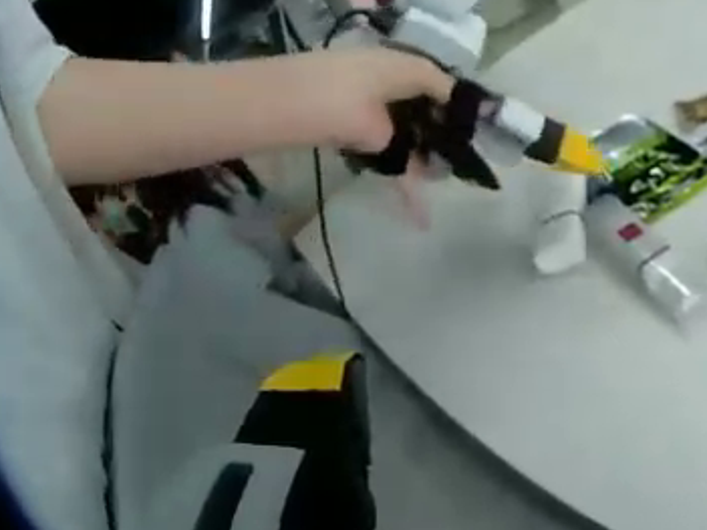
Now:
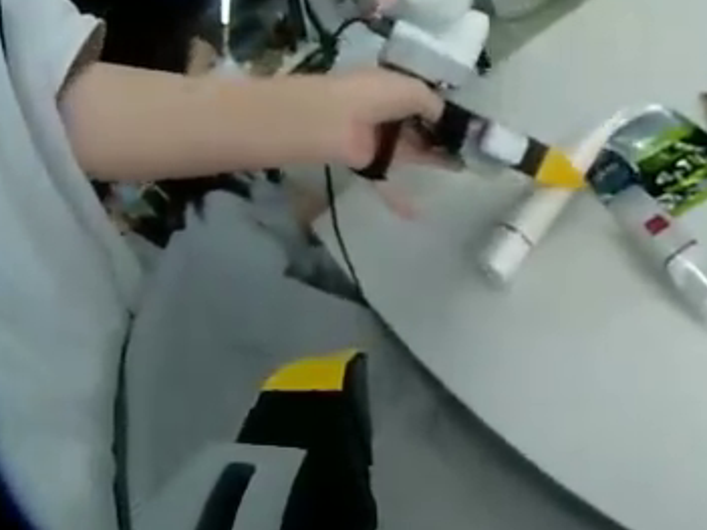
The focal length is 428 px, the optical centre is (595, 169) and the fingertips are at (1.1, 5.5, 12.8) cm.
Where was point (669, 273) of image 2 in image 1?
[643, 278]
